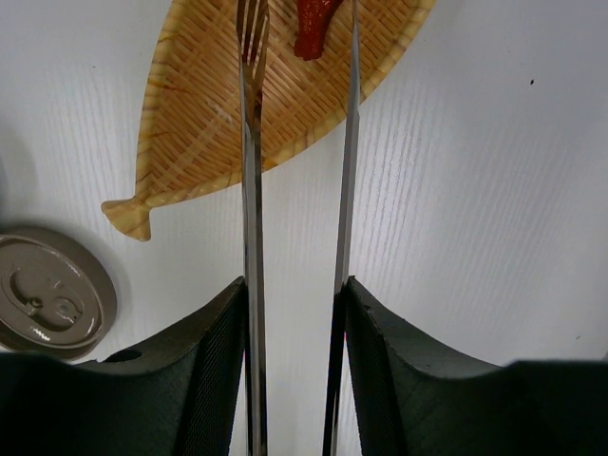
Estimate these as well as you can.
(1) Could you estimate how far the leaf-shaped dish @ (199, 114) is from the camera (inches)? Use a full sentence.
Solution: In this image, the depth of the leaf-shaped dish @ (199, 114) is roughly 8.7 inches.
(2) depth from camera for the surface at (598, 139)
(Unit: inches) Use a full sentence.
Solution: The surface at (598, 139) sits 8.7 inches from the camera.
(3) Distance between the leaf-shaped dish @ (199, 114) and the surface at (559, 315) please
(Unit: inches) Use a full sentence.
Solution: The vector from the leaf-shaped dish @ (199, 114) to the surface at (559, 315) has a length of 11.3 inches.
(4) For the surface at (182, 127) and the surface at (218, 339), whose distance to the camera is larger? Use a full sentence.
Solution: Comparing the surface at (218, 339) and the surface at (182, 127), the more distant object is the surface at (182, 127).
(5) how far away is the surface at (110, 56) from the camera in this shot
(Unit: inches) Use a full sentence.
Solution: In camera coordinates, the surface at (110, 56) has a depth of 8.8 inches.
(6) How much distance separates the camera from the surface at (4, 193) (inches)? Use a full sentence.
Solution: The estimated depth of the surface at (4, 193) from the camera is 10.5 inches.
